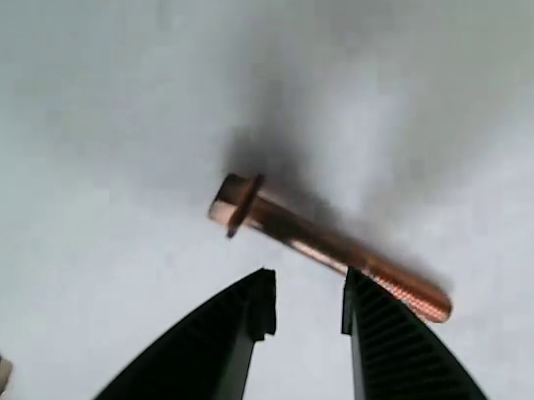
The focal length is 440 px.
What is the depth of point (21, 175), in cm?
15.5
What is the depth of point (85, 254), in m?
0.167
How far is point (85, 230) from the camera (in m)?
0.161
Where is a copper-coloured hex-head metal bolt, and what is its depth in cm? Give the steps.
Position in the image: (237, 205)
Endpoints: (216, 194), (434, 284)
Size in pixels = sqrt((434 - 216)^2 + (284 - 194)^2) = 236 px
True size ≈ 7.2 cm
Depth = focal length * true size / size in pixels = 440 * 7.2 / 236 = 13.4 cm
